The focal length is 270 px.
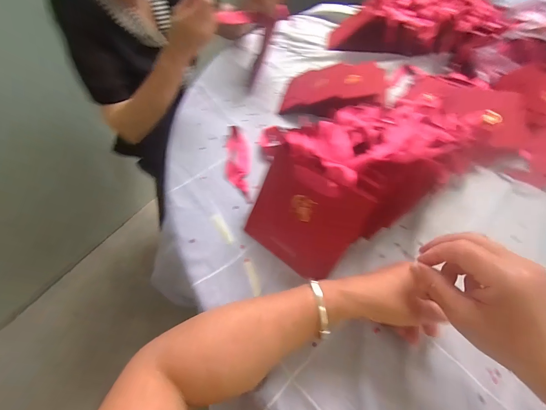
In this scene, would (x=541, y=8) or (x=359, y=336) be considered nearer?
(x=359, y=336)

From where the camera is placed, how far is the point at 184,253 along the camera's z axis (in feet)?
1.247

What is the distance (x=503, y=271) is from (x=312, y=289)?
0.157 metres

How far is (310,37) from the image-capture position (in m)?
0.819

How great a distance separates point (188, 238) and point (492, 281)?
1.135 feet

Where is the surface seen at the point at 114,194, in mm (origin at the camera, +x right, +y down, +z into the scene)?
(-834, -53, 1416)

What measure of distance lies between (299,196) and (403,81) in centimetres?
53.9

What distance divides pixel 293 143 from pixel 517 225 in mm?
379

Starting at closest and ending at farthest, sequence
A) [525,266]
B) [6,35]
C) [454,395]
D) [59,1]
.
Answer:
1. [525,266]
2. [454,395]
3. [6,35]
4. [59,1]

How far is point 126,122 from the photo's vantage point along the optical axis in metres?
0.602

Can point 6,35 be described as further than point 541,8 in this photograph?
No

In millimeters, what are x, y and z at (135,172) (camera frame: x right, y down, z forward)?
(-763, -182, 1496)

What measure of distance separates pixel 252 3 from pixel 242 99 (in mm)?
201

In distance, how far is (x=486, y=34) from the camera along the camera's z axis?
2.191 feet

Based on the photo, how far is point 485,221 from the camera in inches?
16.70

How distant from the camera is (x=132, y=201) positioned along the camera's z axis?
5.047 feet

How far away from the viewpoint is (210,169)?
0.472 metres

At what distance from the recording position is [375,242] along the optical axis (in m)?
0.390

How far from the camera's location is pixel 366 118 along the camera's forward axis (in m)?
0.377

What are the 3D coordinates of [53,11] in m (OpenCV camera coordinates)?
(-0.448, -0.395, 0.548)

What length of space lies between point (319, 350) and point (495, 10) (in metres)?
0.907

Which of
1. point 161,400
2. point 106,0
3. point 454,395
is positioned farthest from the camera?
point 106,0
